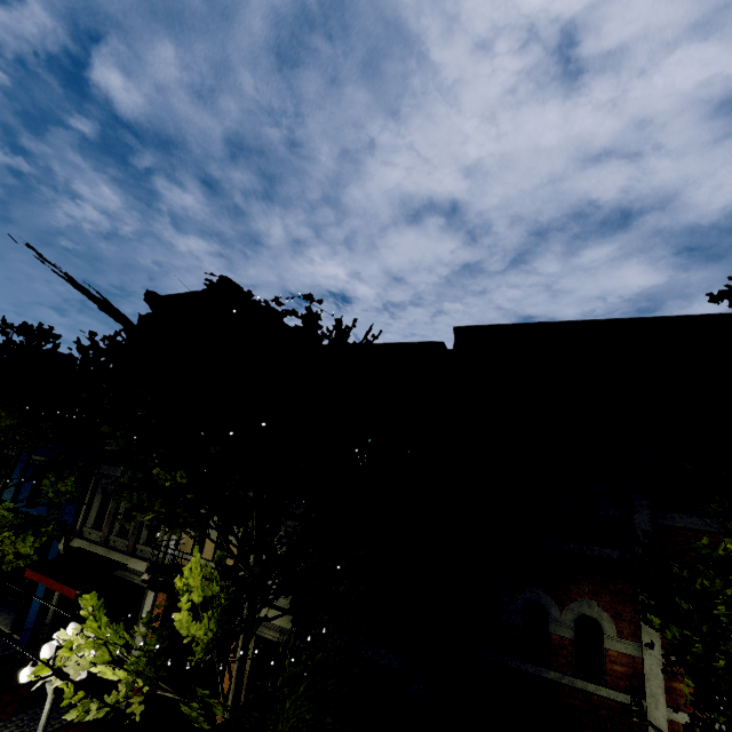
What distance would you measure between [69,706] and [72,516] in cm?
630

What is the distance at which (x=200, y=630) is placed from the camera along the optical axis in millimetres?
7707

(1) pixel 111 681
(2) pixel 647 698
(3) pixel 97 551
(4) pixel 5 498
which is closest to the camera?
(2) pixel 647 698

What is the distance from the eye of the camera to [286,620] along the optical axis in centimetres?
967

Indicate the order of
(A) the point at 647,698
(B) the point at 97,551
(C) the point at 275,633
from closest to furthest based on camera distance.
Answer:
(A) the point at 647,698, (C) the point at 275,633, (B) the point at 97,551

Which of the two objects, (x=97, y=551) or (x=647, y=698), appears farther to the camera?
(x=97, y=551)

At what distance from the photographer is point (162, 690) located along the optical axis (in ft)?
20.1

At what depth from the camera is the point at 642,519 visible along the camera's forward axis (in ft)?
24.9

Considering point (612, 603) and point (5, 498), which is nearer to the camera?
point (612, 603)

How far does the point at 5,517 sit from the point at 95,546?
3297 mm

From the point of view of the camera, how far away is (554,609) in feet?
25.7

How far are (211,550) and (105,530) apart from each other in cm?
520

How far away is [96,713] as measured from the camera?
564 centimetres

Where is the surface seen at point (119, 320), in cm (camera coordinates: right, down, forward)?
(-300, -55, 446)

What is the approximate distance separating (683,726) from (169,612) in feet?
43.0

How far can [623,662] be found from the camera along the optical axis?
7.16 metres

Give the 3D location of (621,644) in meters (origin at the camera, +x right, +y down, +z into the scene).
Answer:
(5.06, 5.51, 7.24)

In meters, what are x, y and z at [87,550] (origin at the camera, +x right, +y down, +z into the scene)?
(-10.34, 6.86, 13.59)

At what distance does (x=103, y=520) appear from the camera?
567 inches

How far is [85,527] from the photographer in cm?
1459

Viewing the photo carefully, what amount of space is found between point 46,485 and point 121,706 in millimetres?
7335

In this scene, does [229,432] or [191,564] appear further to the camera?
[191,564]

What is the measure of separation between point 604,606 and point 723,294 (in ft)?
21.7
